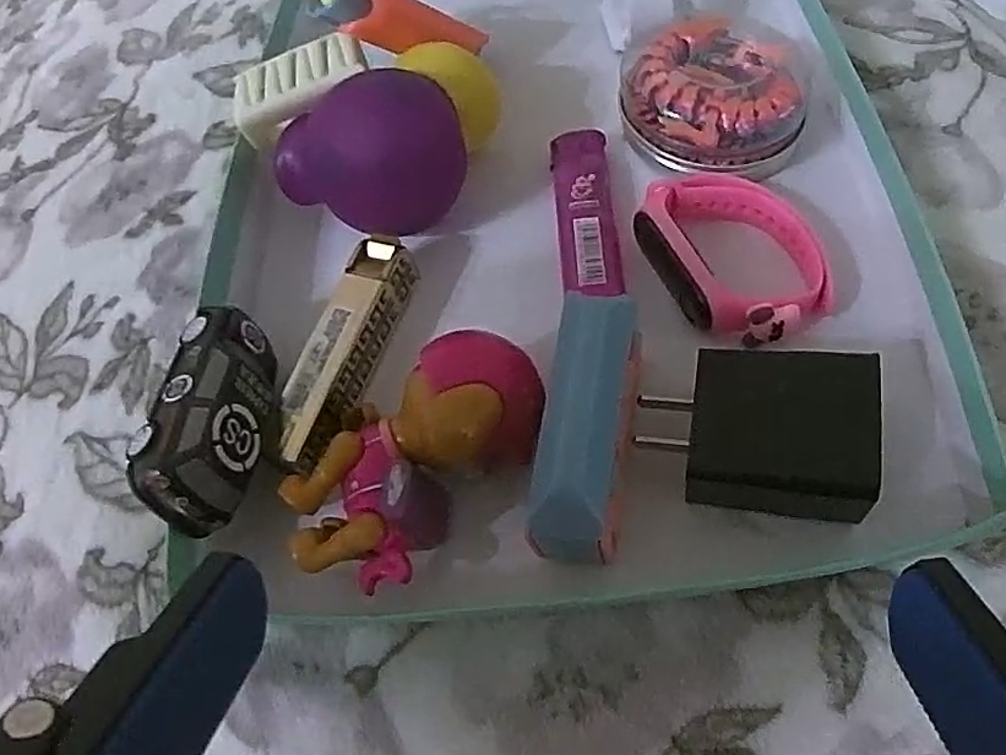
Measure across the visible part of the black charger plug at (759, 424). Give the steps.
Real span: about 4.3 cm
Edges: (755, 510), (763, 348)
Span in the image = sqrt((763 - 755)^2 + (510 - 348)^2) = 162 px
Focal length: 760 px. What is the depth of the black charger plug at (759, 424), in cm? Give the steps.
Distance from the camera = focal length * real span / span in the image = 760 * 4.3 / 162 = 20.2 cm
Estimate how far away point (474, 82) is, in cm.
25.1
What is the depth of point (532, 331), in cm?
24.1
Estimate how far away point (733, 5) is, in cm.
31.8
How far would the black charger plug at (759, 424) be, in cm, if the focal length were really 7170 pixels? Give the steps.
Distance from the camera = focal length * real span / span in the image = 7170 * 4.3 / 162 = 190.3 cm
